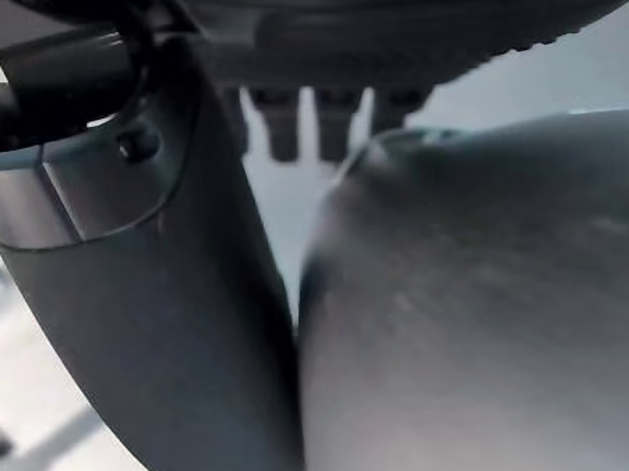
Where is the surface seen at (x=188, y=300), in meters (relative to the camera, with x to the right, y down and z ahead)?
(-0.021, 0.011, 0.068)

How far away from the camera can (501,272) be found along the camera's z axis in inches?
2.44

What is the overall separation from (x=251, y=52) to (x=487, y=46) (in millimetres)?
37

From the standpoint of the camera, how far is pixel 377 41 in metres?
0.060

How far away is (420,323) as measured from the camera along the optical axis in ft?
0.222

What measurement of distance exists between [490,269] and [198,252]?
42 mm

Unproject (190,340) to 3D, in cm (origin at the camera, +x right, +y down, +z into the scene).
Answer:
(-2.3, 1.9, 7.7)

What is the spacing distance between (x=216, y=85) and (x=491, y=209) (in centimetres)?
4.9

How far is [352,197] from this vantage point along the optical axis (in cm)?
9.2

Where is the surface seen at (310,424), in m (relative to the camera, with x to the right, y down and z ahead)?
(-0.001, 0.038, 0.086)

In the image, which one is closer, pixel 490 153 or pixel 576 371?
pixel 576 371

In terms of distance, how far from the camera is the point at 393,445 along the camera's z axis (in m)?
0.069

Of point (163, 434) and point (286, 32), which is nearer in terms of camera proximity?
point (286, 32)

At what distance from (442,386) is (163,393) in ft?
0.190

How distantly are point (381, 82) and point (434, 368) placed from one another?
1.90 inches

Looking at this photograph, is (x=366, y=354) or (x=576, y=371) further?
(x=366, y=354)

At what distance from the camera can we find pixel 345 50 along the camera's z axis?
6.3 cm

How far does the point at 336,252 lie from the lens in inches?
3.51

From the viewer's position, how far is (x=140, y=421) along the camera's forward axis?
0.316ft

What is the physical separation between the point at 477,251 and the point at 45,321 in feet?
0.291

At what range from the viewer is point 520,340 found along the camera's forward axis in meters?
0.056
